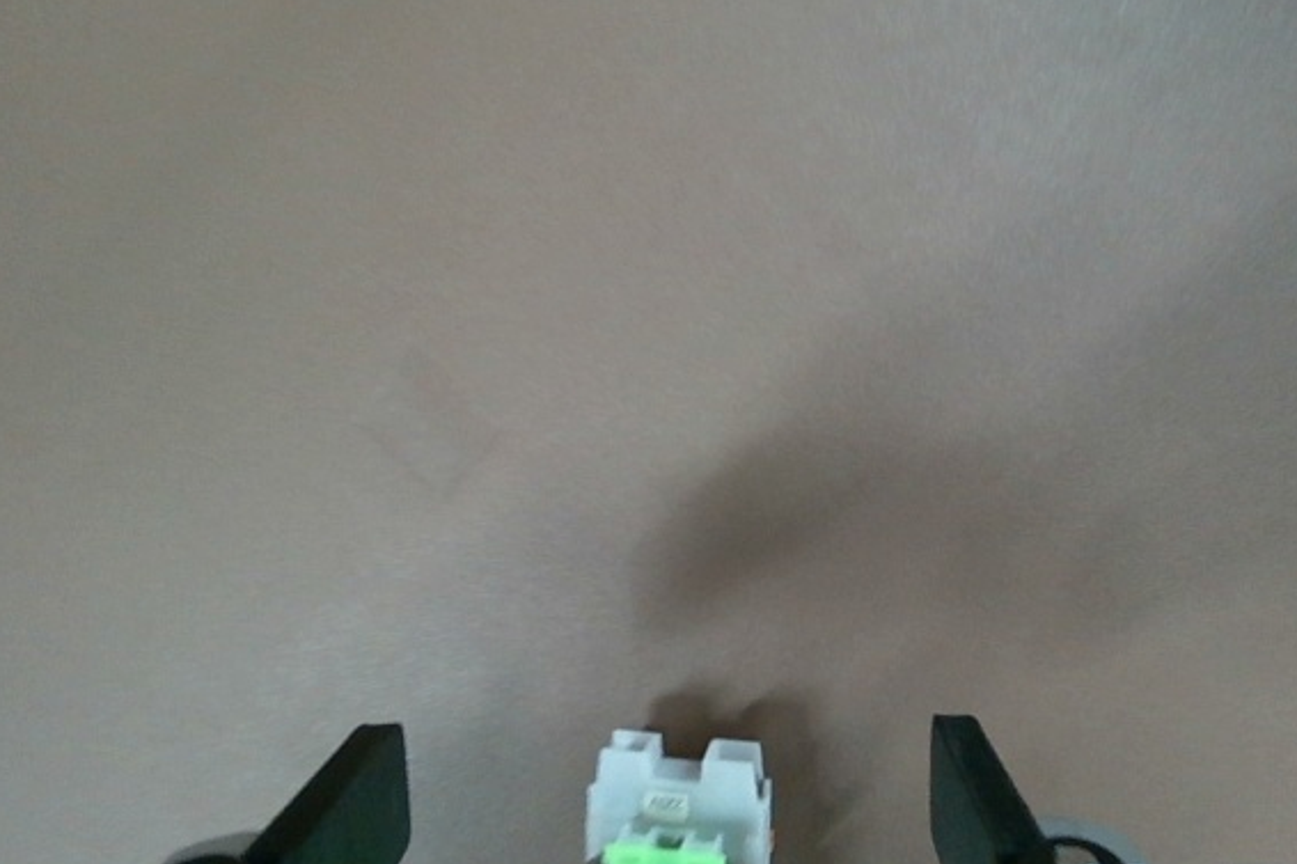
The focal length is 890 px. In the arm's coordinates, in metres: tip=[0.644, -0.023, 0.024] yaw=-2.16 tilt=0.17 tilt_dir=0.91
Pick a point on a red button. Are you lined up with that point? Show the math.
Red button: pixel (674, 858)
Where the gripper would land: (709, 677)
Offset right in the picture ≈ -0.002 m
Offset up in the picture ≈ -0.027 m
Picture right, in the arm's axes = (cos(yaw), sin(yaw)) = (cos(-2.16), sin(-2.16)) = (-0.556, -0.831)
Picture up, in the arm's axes = (-sin(yaw), cos(yaw)) = (0.831, -0.556)
Move = offset right * picture right + offset up * picture up = -0.002 * (-0.556, -0.831) + (-0.027) * (0.831, -0.556) = (-0.021, 0.017) m
New position = tip + move = (0.644, -0.023) + (-0.021, 0.017) = (0.623, -0.006) m
Length of the move = sqrt((-0.021)^2 + 0.017^2) = 0.027 m
Lined up (within 0.02 m)? 0.027 >= 0.02, so no
